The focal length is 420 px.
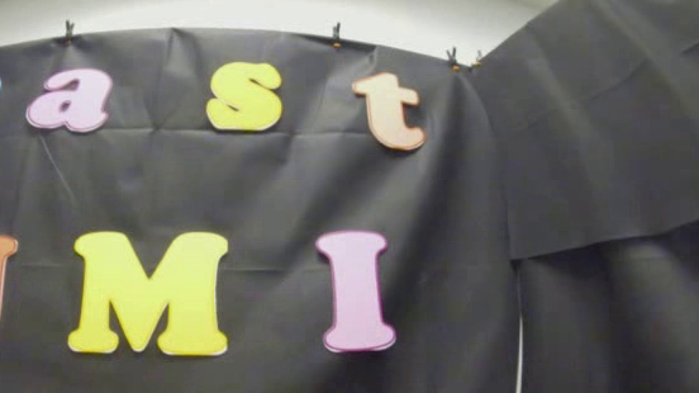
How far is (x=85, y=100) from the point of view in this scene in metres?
0.95

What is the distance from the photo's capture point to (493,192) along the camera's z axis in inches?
43.82

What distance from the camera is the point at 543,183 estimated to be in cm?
98.0

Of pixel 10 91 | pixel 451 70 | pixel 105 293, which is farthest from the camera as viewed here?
pixel 451 70

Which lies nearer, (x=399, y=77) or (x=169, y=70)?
(x=169, y=70)

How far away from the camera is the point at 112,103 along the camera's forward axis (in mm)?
983

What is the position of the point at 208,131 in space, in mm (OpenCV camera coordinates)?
(-355, -208, 1025)

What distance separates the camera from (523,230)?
1.02 metres

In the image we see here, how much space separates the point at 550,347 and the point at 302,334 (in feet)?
1.99

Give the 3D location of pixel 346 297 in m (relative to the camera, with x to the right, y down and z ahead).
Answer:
(-0.004, 0.256, 0.899)

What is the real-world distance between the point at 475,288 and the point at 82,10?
1.76 m

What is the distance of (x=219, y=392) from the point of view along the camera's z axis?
29.15 inches

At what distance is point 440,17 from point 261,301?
181.2cm

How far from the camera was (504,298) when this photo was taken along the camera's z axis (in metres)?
0.98

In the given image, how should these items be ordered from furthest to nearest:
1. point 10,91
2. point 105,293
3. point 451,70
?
point 451,70 → point 10,91 → point 105,293

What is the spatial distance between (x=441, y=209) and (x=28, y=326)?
3.505 ft

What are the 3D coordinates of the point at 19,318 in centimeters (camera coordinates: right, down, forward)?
(-73.4, 27.1, 65.4)

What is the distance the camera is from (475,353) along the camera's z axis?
910 mm

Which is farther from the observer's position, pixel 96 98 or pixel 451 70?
pixel 451 70

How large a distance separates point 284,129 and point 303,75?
9.68 inches

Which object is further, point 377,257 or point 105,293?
point 377,257

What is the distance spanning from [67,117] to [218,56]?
48.5 cm

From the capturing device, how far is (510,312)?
3.180ft
